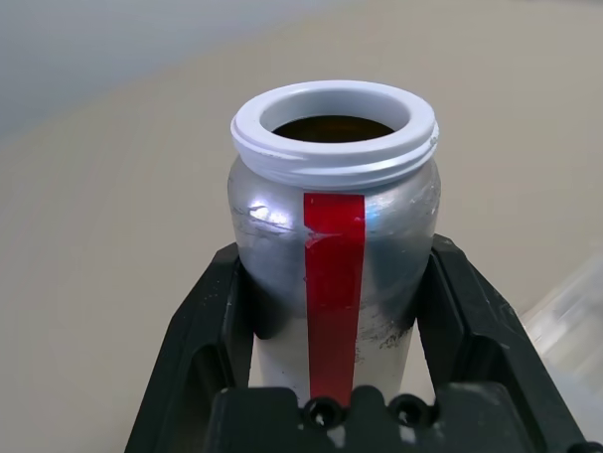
pixel (361, 307) depth (cm) = 9
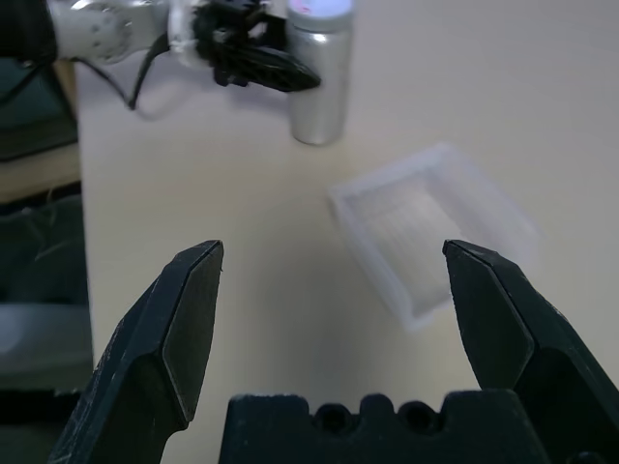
pixel (262, 363) depth (cm) = 23
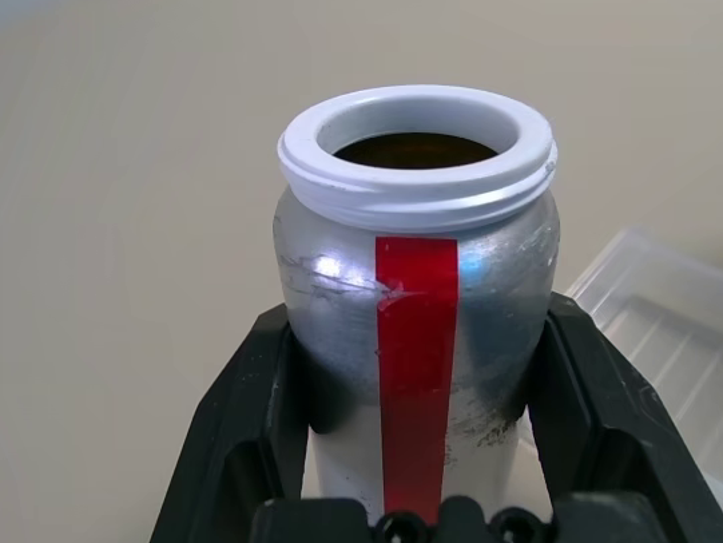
pixel (219, 491) depth (cm) = 7
